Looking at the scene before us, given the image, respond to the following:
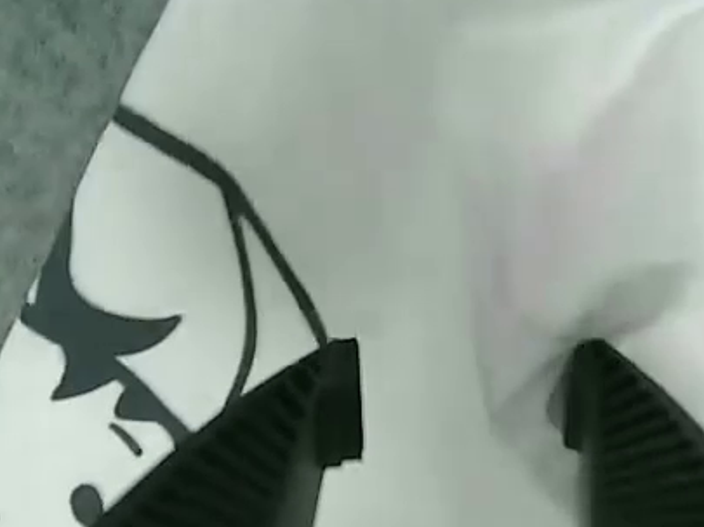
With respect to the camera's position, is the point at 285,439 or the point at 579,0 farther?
the point at 579,0

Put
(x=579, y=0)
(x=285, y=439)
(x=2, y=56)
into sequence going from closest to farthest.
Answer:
(x=285, y=439), (x=579, y=0), (x=2, y=56)

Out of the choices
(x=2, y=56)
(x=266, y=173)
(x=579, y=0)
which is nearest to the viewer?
(x=579, y=0)

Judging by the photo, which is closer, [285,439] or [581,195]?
[285,439]

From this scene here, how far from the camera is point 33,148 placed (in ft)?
0.590

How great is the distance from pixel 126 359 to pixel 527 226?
0.093 metres

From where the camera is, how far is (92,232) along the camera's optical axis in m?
0.178

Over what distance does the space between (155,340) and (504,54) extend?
96 mm

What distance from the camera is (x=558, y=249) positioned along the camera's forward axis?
141 mm

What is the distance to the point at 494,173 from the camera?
14.4 centimetres

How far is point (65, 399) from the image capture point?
18.3 centimetres

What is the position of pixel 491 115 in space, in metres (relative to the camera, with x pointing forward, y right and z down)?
(0.143, 0.026, -0.027)

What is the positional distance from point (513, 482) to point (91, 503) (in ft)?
0.317

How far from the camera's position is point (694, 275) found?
0.135m

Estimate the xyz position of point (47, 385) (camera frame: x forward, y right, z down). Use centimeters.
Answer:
(18.4, -6.8, 2.7)

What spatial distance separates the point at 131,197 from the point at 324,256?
0.048 metres

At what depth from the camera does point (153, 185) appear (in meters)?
0.172

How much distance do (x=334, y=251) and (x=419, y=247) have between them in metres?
0.017

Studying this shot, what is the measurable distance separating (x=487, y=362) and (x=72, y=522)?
0.104 meters

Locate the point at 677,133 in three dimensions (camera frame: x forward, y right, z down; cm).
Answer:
(13.3, 5.7, -2.3)

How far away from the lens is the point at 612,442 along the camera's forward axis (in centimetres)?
10.4

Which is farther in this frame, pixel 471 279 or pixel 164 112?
pixel 164 112

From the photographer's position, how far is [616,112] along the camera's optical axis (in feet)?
0.447
